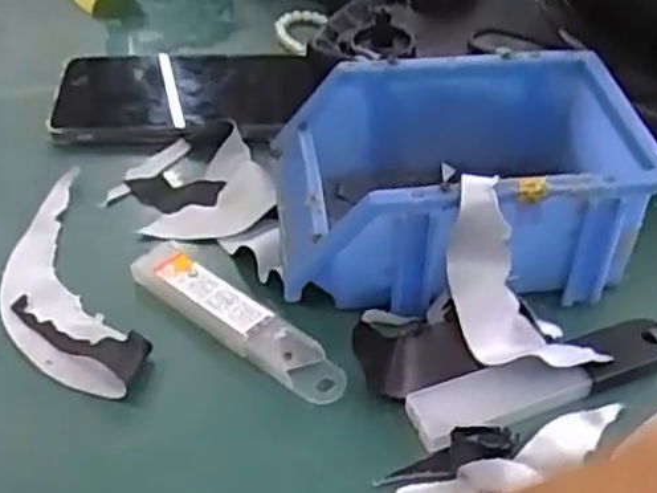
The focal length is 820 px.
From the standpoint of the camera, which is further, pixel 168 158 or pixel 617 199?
pixel 168 158

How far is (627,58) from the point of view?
0.505 metres

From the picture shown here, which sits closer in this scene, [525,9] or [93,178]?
[93,178]

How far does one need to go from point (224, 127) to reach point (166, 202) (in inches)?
2.50

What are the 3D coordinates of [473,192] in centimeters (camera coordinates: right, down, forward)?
(6.3, -2.3, 35.4)

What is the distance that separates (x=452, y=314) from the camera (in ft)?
1.251

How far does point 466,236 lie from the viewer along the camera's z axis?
0.366 meters

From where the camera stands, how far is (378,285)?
0.395 metres

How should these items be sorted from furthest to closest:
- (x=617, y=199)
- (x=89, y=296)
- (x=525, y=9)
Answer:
1. (x=525, y=9)
2. (x=89, y=296)
3. (x=617, y=199)

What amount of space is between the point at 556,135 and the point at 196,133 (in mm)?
220

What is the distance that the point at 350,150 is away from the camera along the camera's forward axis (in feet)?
1.535

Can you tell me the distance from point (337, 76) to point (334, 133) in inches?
1.35

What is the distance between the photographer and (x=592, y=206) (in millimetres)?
363

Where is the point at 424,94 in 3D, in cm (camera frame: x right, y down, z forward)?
(5.4, -8.5, 45.5)

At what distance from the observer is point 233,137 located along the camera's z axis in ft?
1.618

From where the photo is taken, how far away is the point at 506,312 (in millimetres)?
384

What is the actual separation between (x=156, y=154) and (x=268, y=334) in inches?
7.06

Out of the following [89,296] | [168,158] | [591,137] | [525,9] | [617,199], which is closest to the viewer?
[617,199]

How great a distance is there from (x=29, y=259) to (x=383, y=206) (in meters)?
0.199

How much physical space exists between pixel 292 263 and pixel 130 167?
179 millimetres

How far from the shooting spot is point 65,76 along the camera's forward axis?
1.794 ft

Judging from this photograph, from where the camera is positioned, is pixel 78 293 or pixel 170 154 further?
pixel 170 154

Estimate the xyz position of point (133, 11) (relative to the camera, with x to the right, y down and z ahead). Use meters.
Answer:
(-0.158, -0.191, 0.665)
